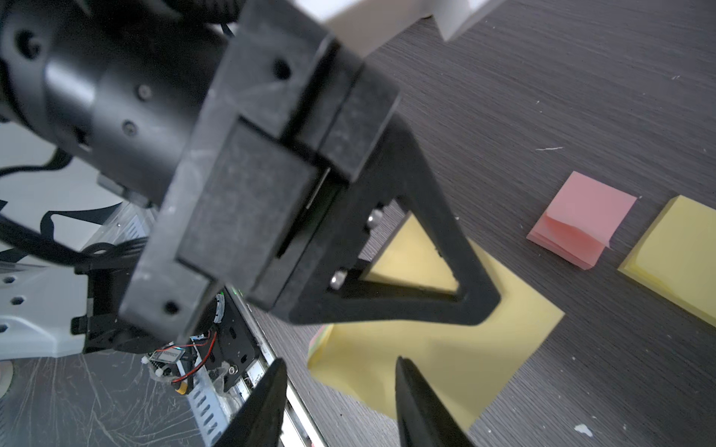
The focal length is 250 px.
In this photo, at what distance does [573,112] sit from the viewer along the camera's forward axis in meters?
0.281

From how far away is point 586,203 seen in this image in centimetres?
24.8

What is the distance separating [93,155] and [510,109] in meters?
0.357

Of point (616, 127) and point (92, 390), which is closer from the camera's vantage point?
point (616, 127)

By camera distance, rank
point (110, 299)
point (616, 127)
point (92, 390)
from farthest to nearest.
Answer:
point (92, 390) → point (616, 127) → point (110, 299)

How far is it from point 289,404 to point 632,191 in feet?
1.319

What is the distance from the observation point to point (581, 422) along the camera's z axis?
0.213 m

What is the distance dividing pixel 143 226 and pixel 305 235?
1.727ft

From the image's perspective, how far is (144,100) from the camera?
62mm

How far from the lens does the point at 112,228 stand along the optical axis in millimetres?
467

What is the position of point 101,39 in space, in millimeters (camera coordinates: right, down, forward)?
(-65, -44, 61)

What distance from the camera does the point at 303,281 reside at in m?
0.073

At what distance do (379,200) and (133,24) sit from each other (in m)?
0.077

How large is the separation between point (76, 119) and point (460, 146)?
31.7 cm

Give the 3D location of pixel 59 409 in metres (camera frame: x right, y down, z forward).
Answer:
(-0.490, 0.285, 0.384)

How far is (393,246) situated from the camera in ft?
0.306

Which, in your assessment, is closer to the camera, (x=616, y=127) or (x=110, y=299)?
(x=110, y=299)

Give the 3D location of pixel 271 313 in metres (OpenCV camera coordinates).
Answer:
(-0.027, 0.026, 0.076)

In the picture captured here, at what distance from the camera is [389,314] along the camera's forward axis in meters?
0.089

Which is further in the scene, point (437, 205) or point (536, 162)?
point (536, 162)

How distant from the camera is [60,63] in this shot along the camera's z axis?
5.9cm

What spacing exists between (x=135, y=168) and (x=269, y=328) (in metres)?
0.291

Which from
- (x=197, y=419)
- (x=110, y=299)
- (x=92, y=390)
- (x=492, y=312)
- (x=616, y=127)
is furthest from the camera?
(x=92, y=390)
